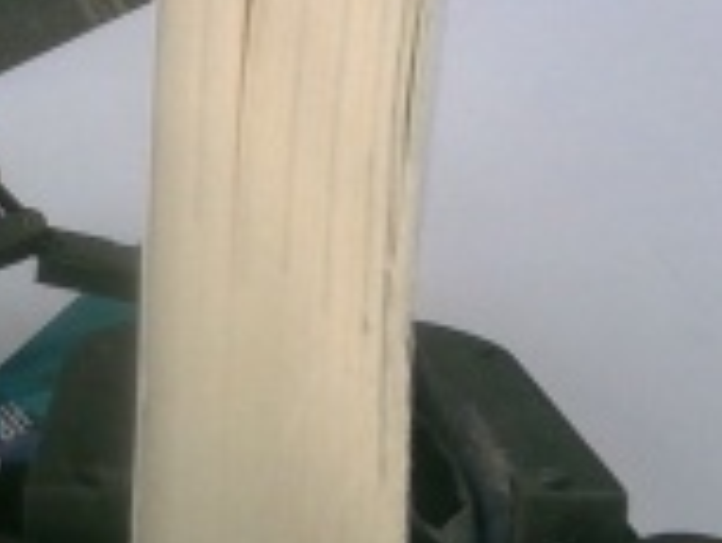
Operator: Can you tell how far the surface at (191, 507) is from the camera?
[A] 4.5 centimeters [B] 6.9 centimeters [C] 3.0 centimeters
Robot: [B]
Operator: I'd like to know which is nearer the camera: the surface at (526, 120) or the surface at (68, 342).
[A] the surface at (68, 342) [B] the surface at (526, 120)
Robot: [A]
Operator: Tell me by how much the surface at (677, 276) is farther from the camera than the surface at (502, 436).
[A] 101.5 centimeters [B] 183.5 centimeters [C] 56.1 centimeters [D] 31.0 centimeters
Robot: [D]
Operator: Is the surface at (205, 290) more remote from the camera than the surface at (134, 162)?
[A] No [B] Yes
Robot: [A]
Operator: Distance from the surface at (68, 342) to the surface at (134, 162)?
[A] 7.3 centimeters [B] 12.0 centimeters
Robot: [B]
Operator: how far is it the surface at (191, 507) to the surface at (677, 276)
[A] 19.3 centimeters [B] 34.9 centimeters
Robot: [B]
